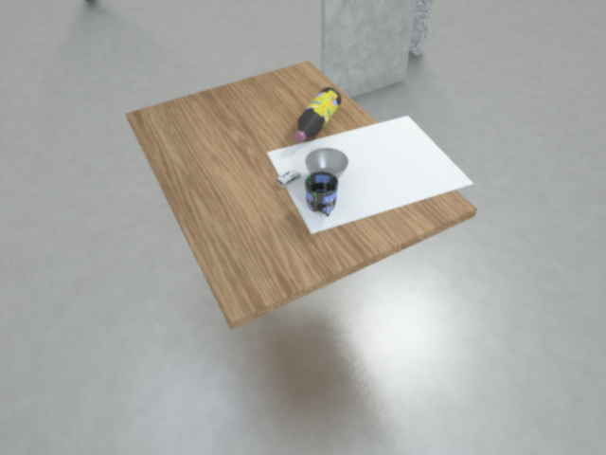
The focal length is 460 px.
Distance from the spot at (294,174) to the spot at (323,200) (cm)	15 cm
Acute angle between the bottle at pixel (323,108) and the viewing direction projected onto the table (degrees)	27 deg
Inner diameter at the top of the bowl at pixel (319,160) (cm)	11 cm
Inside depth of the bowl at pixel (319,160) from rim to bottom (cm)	5 cm
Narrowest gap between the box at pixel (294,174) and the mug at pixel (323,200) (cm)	7 cm
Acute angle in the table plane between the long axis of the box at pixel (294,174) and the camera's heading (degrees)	51 deg
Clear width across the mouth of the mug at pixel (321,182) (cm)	8 cm
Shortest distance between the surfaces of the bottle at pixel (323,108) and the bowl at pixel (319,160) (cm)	7 cm
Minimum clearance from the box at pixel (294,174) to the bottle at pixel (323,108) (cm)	10 cm
